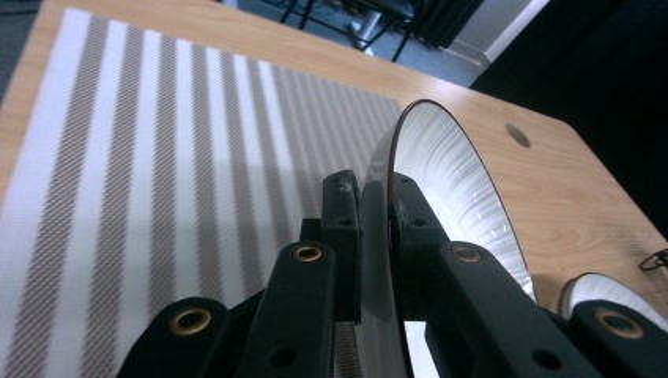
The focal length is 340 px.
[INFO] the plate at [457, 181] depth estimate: 21 centimeters
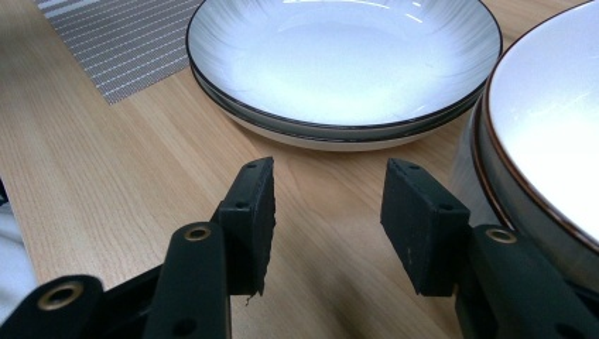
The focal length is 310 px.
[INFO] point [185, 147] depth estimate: 18 centimeters
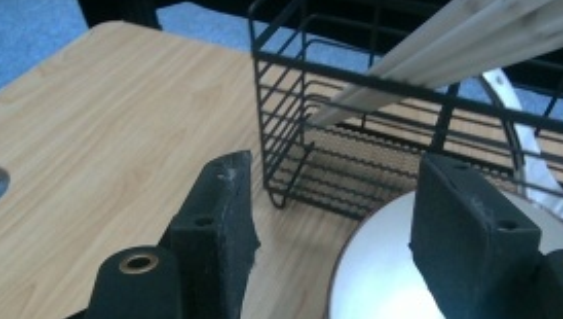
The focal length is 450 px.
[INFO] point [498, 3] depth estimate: 13 centimeters
